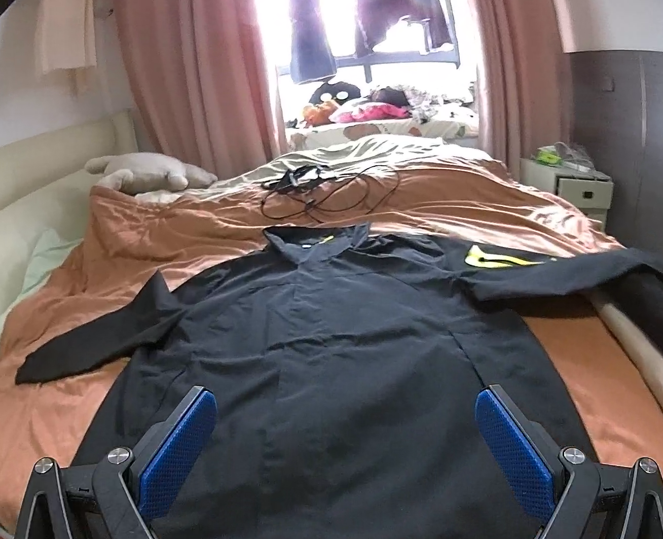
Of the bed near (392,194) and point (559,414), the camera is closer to point (559,414).
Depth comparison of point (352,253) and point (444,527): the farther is point (352,253).
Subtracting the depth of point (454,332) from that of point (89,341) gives 12 cm.
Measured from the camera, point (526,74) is 123 cm away.
